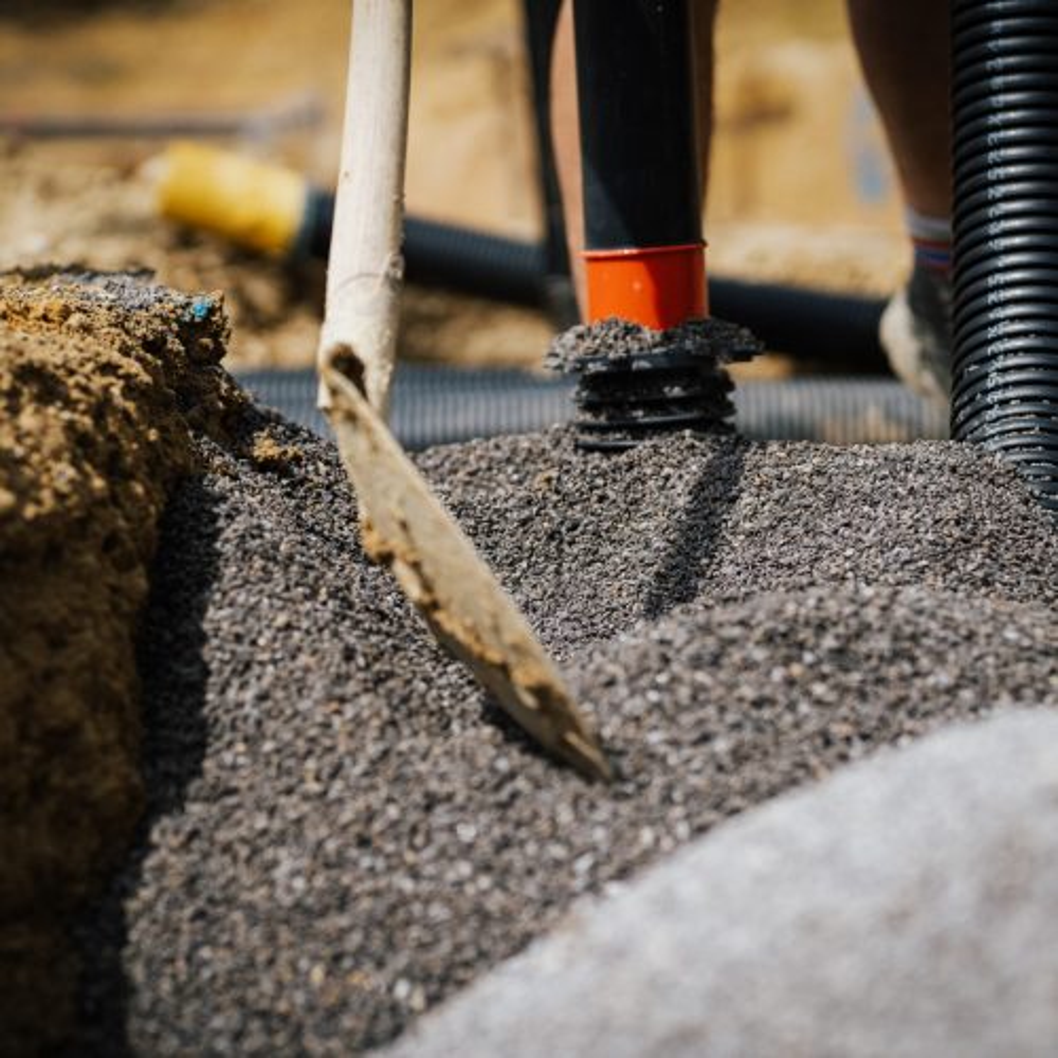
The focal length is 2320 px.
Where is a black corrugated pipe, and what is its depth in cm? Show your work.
Location: (538, 286)
Endpoints: (305, 227), (877, 337)
Size in pixels = sqrt((877 - 305)^2 + (337 - 227)^2) = 582 px
Actual size: about 87.0 cm
Distance from the camera = focal length * actual size / size in pixels = 2320 * 87.0 / 582 = 346.8 cm
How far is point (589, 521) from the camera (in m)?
2.171
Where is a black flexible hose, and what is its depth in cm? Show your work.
Location: (549, 403)
Endpoints: (238, 377), (942, 415)
Size in pixels = sqrt((942 - 238)^2 + (415 - 377)^2) = 705 px
Actual size: about 93.9 cm
Distance from the camera = focal length * actual size / size in pixels = 2320 * 93.9 / 705 = 309.0 cm
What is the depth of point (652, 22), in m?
2.222
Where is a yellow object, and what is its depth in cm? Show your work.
Location: (231, 195)
Endpoints: (159, 170), (301, 221)
Size in pixels = sqrt((301 - 159)^2 + (221 - 170)^2) = 151 px
Actual size: about 24.2 cm
Distance from the camera = focal length * actual size / size in pixels = 2320 * 24.2 / 151 = 371.8 cm
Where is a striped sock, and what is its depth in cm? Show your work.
Location: (929, 242)
Endpoints: (915, 210), (944, 276)
Size in pixels = sqrt((944 - 915)^2 + (276 - 210)^2) = 72 px
Actual size: about 8.1 cm
Distance from the camera = focal length * actual size / size in pixels = 2320 * 8.1 / 72 = 261.0 cm
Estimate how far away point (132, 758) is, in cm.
184.5
